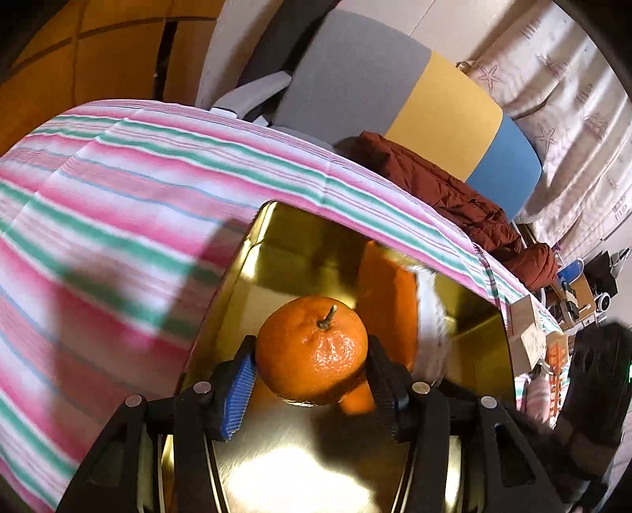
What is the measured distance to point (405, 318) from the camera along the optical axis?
5.31 inches

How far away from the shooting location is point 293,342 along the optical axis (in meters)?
0.091

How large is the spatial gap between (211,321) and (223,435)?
6.3 cm

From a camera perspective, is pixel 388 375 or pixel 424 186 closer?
pixel 388 375

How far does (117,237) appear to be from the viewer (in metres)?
0.151

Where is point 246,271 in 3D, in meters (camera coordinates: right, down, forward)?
(-0.050, -0.003, 0.183)

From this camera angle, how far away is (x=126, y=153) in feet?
0.642

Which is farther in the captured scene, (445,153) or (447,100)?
(445,153)

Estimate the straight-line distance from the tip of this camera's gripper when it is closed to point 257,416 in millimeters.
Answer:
66

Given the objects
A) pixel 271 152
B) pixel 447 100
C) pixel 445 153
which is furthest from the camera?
pixel 445 153

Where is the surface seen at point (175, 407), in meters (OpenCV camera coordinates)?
(-0.044, 0.043, 0.062)

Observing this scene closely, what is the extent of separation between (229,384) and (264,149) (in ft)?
0.945

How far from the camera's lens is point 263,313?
17.3 cm

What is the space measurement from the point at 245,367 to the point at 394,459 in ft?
0.507

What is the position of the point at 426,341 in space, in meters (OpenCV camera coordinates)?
(0.072, 0.041, 0.133)

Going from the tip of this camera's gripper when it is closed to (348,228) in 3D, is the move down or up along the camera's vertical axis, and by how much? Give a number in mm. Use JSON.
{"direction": "up", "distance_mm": 70}

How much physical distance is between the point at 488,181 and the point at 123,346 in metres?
1.143

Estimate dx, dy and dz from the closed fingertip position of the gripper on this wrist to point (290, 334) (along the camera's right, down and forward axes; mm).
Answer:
(-7, -12, -38)

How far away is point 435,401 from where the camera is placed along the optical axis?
6.5 cm

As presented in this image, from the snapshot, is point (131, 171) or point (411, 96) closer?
point (131, 171)

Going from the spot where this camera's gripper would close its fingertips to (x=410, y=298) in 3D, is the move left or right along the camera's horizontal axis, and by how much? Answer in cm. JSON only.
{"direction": "right", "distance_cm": 6.2}

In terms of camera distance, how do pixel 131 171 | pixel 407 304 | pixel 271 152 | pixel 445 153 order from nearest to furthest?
pixel 407 304, pixel 131 171, pixel 271 152, pixel 445 153

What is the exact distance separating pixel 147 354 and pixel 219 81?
1.269 m

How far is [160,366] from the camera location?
0.413ft

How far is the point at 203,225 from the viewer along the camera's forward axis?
190 millimetres

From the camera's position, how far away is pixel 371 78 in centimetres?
58.4

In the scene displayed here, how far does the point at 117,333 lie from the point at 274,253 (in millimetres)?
138
